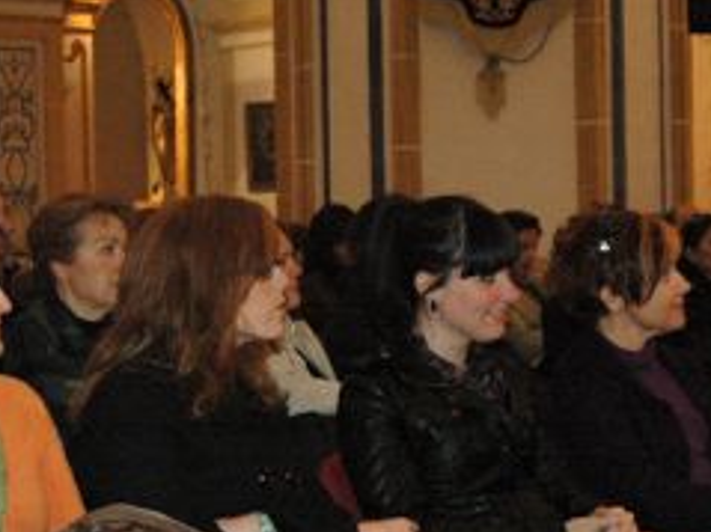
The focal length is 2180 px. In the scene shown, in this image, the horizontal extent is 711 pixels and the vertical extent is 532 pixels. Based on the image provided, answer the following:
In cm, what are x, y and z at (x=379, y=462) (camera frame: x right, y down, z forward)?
(4, 35, 388)

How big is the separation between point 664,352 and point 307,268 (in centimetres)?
307

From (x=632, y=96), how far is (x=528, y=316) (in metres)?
3.04

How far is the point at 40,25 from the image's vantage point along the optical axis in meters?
13.1

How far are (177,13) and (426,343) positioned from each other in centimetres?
1478

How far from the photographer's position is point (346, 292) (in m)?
6.96

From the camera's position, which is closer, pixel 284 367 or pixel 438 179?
pixel 284 367

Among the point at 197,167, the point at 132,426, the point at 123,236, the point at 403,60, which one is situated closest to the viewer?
the point at 132,426

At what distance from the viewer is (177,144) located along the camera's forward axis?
18781mm

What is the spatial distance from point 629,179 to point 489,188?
0.65 metres

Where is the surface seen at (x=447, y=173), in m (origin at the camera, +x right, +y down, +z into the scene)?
(0.43, -0.43, 10.32)

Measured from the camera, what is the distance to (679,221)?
9.49 metres

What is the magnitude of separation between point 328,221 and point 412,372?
3.61m

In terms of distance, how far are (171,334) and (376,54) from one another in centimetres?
661

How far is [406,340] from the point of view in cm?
402

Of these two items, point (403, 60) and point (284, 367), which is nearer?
point (284, 367)

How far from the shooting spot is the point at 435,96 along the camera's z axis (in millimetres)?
10320

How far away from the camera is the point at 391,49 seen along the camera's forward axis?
402 inches

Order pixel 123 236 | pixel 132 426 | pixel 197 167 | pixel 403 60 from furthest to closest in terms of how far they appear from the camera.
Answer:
pixel 197 167, pixel 403 60, pixel 123 236, pixel 132 426

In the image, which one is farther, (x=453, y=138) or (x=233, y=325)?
(x=453, y=138)

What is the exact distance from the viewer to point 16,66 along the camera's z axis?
1293cm

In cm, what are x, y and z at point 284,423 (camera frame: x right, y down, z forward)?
(-12, 27, 379)

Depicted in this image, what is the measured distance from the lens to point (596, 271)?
432 cm
